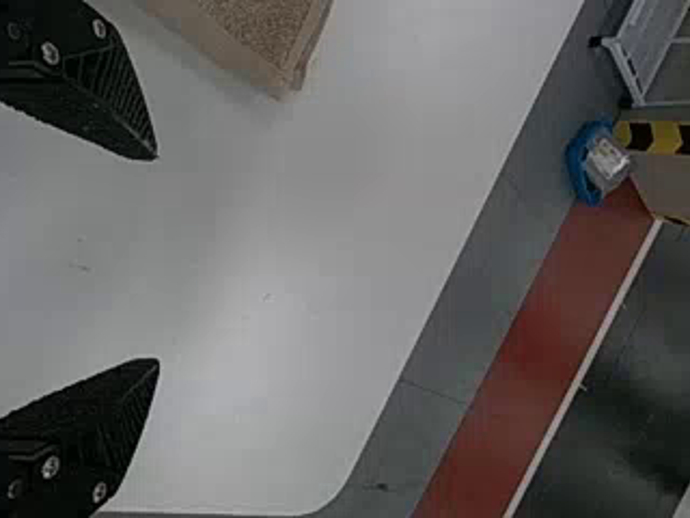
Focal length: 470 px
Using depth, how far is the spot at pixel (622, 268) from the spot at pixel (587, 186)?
85.0 centimetres
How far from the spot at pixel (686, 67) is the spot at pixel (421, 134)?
218.4 centimetres
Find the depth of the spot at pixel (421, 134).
34.8 centimetres
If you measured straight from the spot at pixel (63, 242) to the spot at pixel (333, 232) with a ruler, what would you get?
16.3 centimetres
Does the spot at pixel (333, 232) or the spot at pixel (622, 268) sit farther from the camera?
The spot at pixel (622, 268)
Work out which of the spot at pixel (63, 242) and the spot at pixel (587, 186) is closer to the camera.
The spot at pixel (63, 242)
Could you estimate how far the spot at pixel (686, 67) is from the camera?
192.7 centimetres
